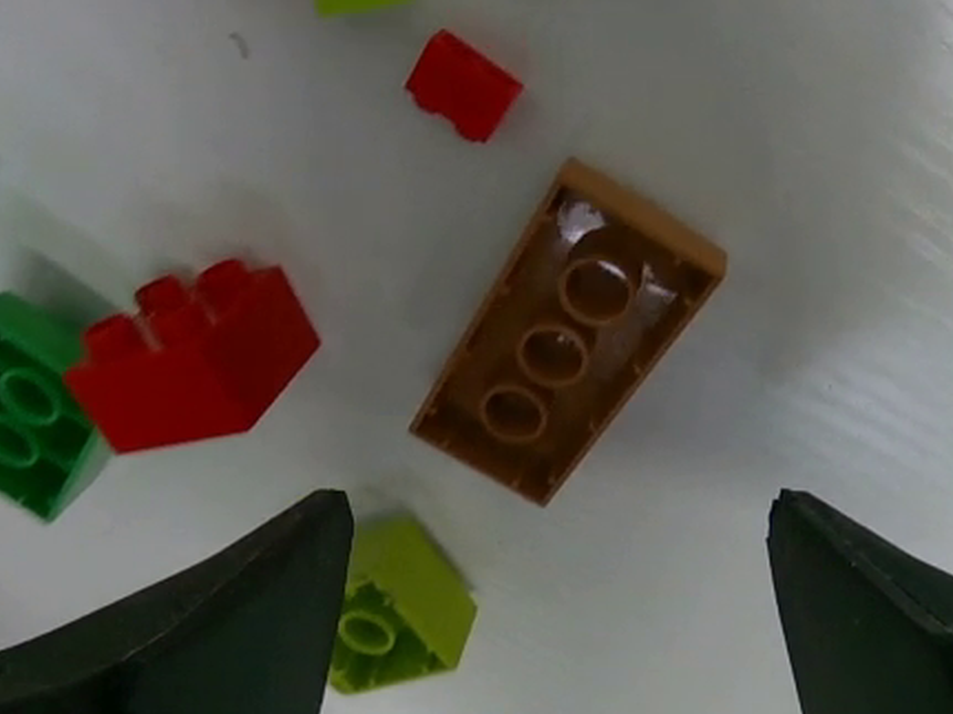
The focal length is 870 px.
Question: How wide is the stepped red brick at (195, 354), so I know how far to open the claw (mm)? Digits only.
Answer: 44

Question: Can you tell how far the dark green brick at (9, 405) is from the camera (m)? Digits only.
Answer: 0.176

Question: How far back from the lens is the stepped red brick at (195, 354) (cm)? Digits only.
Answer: 14.9

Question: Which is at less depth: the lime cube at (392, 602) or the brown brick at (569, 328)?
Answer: brown brick

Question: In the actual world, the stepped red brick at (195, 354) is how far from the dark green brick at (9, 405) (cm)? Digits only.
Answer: 5.8

